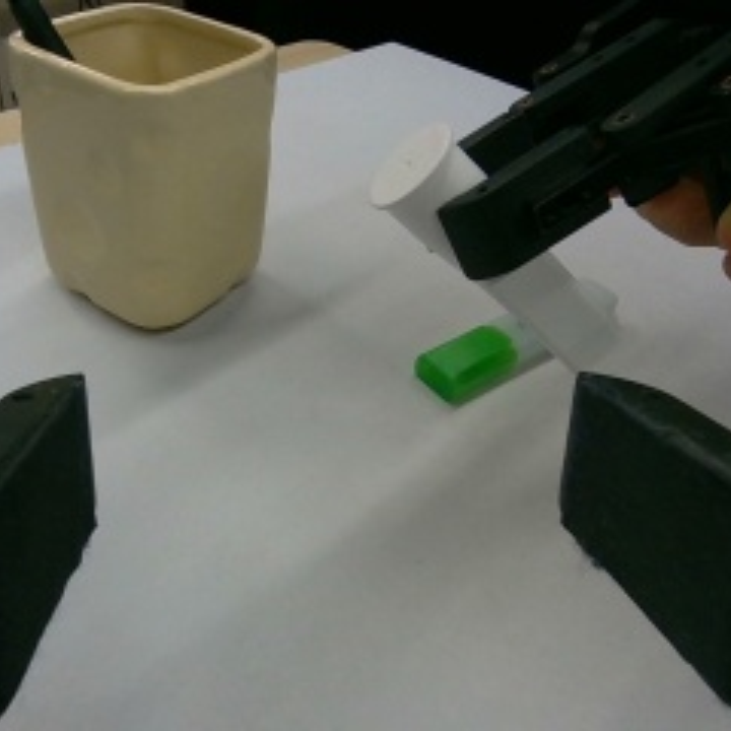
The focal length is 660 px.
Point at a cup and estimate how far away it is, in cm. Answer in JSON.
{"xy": [150, 114], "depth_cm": 23.7}
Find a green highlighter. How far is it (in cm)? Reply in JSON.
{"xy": [494, 351], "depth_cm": 29.4}
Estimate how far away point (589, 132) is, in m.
0.164
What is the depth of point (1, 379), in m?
0.277
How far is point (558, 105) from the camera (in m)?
0.198
